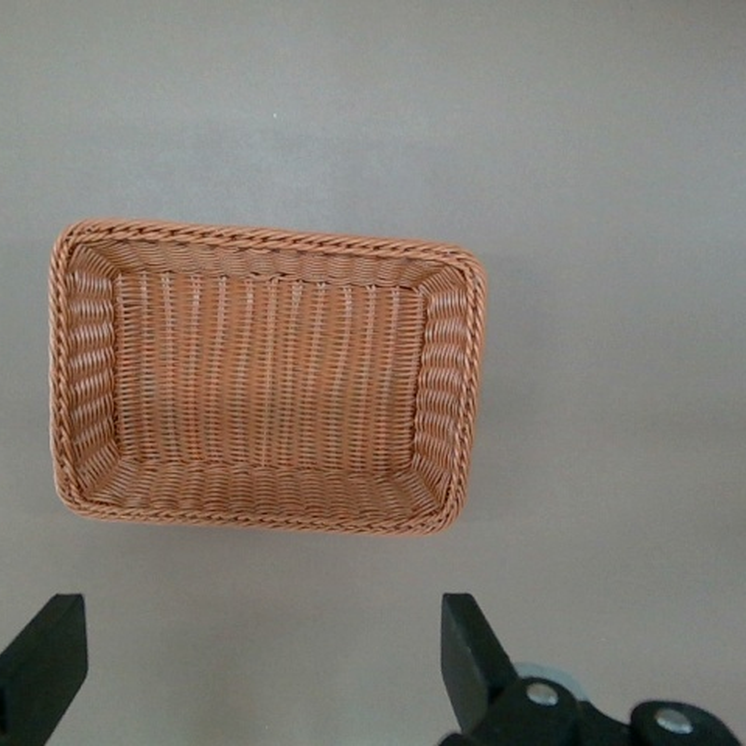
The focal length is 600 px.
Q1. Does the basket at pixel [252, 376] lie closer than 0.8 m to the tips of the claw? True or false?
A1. True

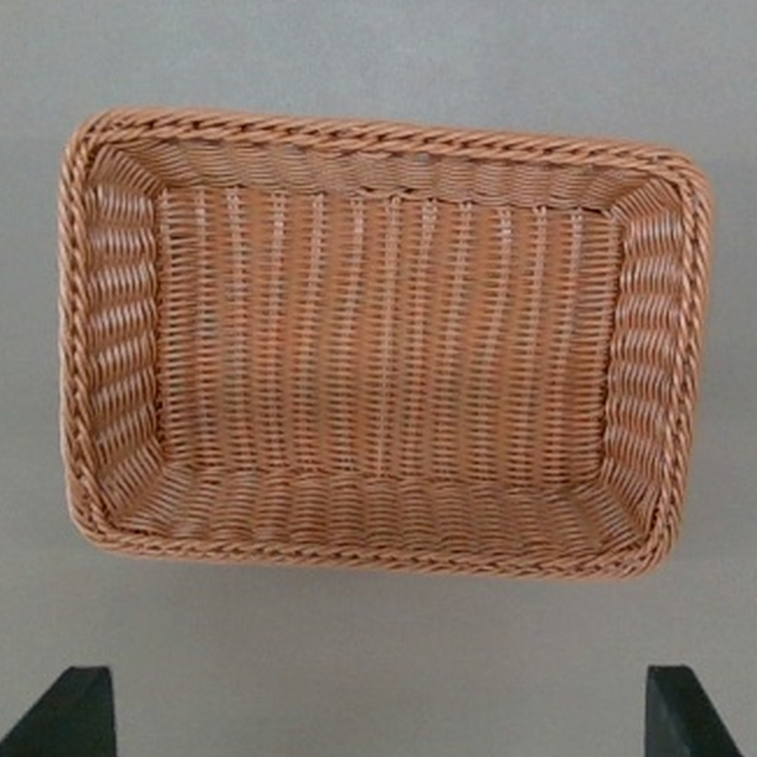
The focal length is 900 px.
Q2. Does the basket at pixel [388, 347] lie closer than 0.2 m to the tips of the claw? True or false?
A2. False

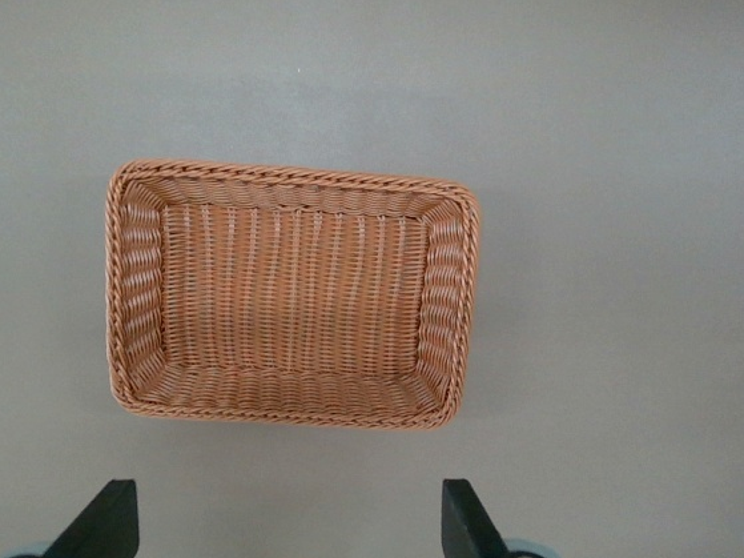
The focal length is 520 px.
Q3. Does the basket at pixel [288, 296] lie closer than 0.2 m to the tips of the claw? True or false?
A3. False

